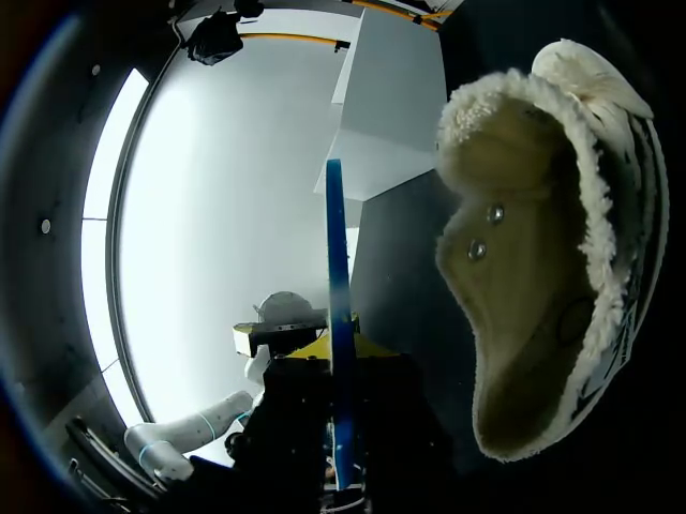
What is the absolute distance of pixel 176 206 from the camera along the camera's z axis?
123.1 cm

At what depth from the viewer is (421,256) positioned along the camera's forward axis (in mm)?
290

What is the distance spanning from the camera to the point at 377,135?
0.732 ft

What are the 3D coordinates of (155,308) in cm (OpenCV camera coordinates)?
(-144.9, 41.6, 125.0)

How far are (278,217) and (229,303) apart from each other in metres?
0.675

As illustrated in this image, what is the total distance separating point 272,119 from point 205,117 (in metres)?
0.539

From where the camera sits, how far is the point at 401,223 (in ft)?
1.200

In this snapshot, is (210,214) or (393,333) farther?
(210,214)

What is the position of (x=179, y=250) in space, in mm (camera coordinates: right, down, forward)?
(-1145, -33, 1268)

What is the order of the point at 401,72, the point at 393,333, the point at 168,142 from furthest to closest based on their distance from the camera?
1. the point at 168,142
2. the point at 393,333
3. the point at 401,72

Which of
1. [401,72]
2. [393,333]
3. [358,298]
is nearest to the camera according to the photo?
[401,72]

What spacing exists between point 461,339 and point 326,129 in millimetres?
1511

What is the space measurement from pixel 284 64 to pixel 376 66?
5.345 ft

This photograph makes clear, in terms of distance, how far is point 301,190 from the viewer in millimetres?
1390

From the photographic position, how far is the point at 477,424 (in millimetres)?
93

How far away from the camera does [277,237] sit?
140.3 cm

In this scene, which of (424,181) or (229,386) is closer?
(424,181)

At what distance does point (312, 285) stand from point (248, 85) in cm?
155.9

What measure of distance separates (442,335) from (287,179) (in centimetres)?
136.3

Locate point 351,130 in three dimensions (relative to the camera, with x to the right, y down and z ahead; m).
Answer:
(0.007, -0.134, 0.217)

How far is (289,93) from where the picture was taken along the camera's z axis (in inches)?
49.81

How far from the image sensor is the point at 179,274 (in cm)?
128.4

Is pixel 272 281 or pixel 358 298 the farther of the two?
pixel 272 281
